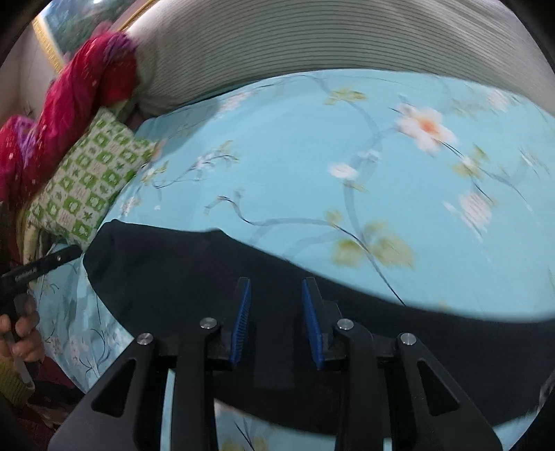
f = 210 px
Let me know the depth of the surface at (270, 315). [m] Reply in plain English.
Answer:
It's about 0.167 metres away.
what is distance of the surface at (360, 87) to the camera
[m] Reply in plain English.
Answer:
The camera is 0.274 metres from the surface at (360, 87).
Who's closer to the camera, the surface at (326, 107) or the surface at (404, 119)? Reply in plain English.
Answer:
Pretty sure it's the surface at (404, 119).
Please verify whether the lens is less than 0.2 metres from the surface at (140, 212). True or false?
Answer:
false
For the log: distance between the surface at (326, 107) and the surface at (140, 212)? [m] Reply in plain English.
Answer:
0.354 metres
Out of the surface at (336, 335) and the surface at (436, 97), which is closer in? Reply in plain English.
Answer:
The closer one is the surface at (336, 335).
